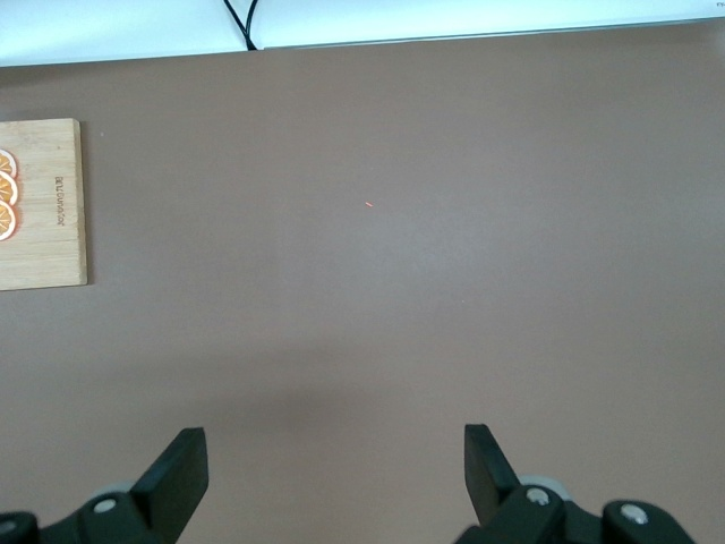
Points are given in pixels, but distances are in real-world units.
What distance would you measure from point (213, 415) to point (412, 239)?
0.381 metres

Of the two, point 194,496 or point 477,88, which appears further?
point 477,88

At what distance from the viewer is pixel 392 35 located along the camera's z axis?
2.101 feet

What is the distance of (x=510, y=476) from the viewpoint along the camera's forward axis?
11.5cm

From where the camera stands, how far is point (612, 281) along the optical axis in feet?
2.084

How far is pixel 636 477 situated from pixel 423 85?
0.648 m

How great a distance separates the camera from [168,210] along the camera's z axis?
0.632 metres

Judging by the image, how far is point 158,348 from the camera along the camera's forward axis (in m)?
0.627

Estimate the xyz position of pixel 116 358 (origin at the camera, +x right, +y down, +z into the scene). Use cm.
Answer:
(-35.8, 12.2, 62.6)

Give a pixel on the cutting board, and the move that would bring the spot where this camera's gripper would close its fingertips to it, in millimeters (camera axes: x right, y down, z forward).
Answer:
(47, 215), offset (-437, -141, 447)

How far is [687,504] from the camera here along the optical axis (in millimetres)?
627

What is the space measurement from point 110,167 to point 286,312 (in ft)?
1.090

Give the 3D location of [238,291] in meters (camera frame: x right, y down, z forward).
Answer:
(-0.182, 0.026, 0.630)

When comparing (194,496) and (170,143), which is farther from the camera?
(170,143)

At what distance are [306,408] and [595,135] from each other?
1.903 ft

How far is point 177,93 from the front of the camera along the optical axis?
0.637 metres

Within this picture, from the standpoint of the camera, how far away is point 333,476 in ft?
2.046

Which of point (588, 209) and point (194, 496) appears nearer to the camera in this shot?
point (194, 496)
